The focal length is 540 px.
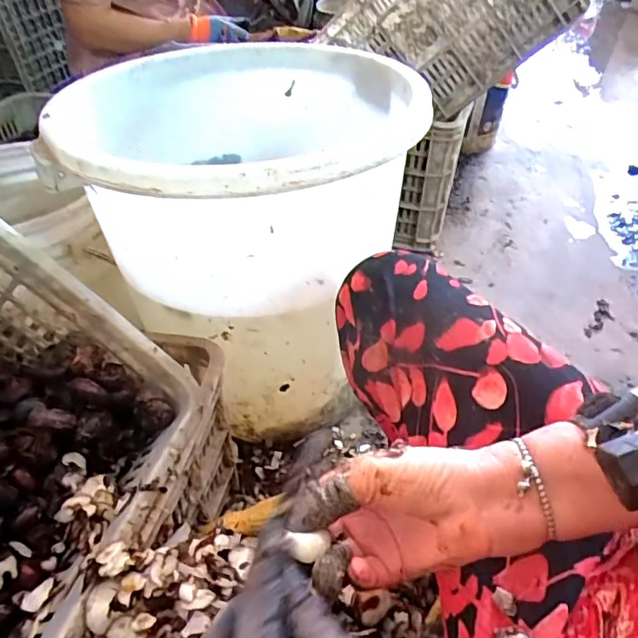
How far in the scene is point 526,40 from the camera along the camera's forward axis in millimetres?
1014

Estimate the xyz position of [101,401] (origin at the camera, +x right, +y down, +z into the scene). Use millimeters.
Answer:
(-216, 82, 530)

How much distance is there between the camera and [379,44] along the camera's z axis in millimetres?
1116

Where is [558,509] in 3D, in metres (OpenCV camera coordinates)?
(0.132, 0.105, 0.295)

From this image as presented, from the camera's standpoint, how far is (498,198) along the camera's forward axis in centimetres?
151.2

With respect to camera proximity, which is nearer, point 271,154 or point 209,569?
point 209,569

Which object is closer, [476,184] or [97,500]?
[97,500]

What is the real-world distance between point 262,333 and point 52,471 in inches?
10.86

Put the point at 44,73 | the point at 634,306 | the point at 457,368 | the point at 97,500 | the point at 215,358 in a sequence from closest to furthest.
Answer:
the point at 457,368, the point at 97,500, the point at 215,358, the point at 634,306, the point at 44,73

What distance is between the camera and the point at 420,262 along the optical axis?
0.491 metres

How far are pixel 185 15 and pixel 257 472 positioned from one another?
113.7 centimetres

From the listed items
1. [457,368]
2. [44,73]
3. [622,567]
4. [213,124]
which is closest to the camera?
[622,567]

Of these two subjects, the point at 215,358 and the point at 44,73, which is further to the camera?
the point at 44,73

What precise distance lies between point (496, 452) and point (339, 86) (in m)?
0.693

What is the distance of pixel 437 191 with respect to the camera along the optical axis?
1.202m

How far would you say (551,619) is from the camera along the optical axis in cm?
32.0

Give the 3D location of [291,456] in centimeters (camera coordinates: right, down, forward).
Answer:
(-4.2, 21.6, 83.7)

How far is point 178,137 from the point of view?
90.2 centimetres

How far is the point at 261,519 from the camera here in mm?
495

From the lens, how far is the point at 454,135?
1.116 m

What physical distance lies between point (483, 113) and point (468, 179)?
0.669 ft

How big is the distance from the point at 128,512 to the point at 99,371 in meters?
0.151

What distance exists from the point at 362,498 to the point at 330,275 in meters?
0.372
